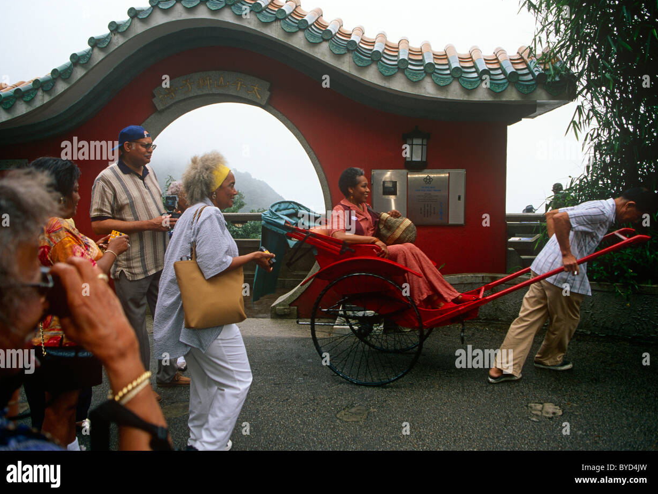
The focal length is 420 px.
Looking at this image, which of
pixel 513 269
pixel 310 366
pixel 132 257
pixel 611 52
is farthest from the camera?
pixel 513 269

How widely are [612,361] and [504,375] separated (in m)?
1.54

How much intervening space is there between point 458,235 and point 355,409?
3756mm

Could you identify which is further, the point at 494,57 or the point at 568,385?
the point at 494,57

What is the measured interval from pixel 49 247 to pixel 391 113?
5261 millimetres

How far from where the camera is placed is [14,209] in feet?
3.00

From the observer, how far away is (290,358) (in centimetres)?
478

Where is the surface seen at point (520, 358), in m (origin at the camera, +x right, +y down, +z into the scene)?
(1.78, 1.04, 3.97)

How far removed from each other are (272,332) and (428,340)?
81.0 inches

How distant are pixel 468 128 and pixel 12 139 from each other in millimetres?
7401

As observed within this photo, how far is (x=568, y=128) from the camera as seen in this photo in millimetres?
5603

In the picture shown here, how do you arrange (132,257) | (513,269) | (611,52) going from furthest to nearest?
(513,269) → (611,52) → (132,257)

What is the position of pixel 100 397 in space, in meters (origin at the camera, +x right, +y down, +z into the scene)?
(-2.06, 1.35, 3.82)

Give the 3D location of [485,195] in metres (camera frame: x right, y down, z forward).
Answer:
(2.35, -0.78, 6.39)

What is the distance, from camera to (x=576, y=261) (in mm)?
3588

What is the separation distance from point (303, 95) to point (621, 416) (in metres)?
5.47

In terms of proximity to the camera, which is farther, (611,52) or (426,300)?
(611,52)

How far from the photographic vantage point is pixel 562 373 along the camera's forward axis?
4.22 m

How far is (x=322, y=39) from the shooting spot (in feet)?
18.3

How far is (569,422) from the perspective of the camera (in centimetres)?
324

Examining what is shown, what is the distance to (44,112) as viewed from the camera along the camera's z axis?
6.55 meters

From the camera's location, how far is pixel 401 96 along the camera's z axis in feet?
19.6

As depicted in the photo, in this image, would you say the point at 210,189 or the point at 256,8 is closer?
the point at 210,189
